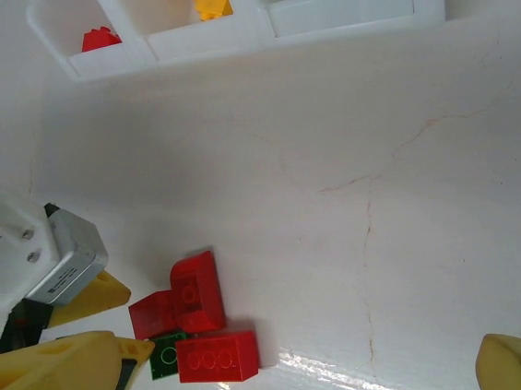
[request] Looking at the picture, what's the actual width of the red lego seen at (x=219, y=359)?
[A] 49 mm [B] 31 mm [C] 75 mm
[reply] B
[request] Estimate the camera's range to the red lego seen at (x=219, y=359).
[A] 540 mm [B] 263 mm [C] 128 mm
[reply] B
[request] Camera-to-green lego seen at (x=162, y=360) range?
[A] 290 mm [B] 135 mm
[reply] A
